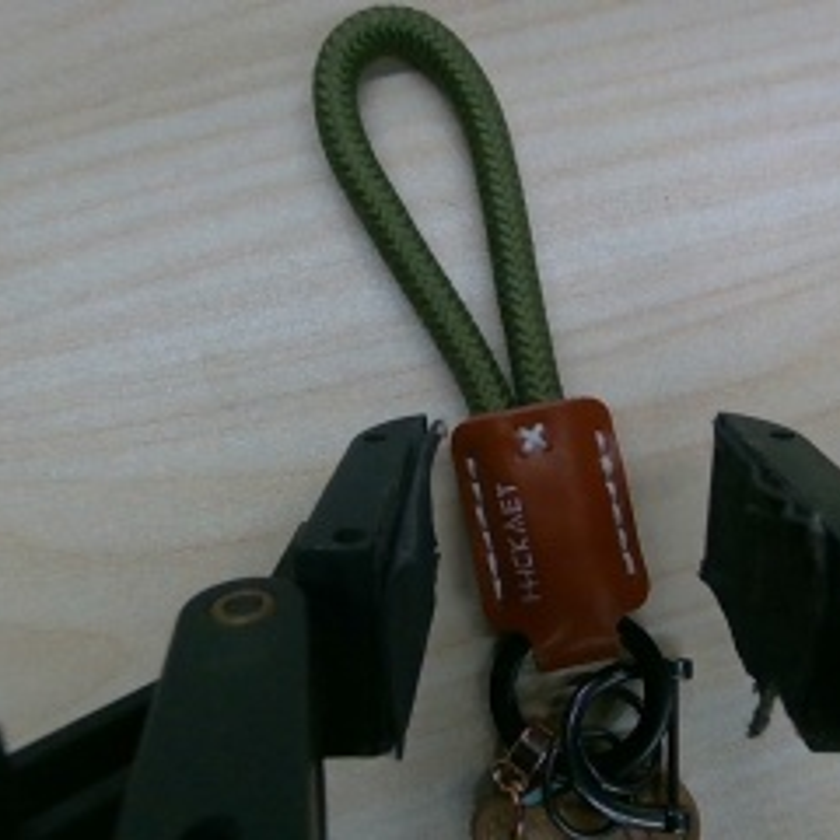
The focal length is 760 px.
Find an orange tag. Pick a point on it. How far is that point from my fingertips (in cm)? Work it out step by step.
Where the fingertips would meet: pixel (579, 470), depth ≈ 11.4 cm
Orange tag: pixel (544, 481), depth ≈ 11.1 cm
Ahead = object depth − fingertip depth = 11.1 − 11.4 = -0.3 cm
Right of the fingertips ≈ -0.5 cm
Down from the fingertips ≈ 0.1 cm
Distance = √(ahead² + right² + down²) = √((-0.3)² + (-0.5)² + 0.1²) = 0.6 cm
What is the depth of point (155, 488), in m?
0.119
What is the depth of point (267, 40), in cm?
12.1
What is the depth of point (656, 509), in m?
0.124
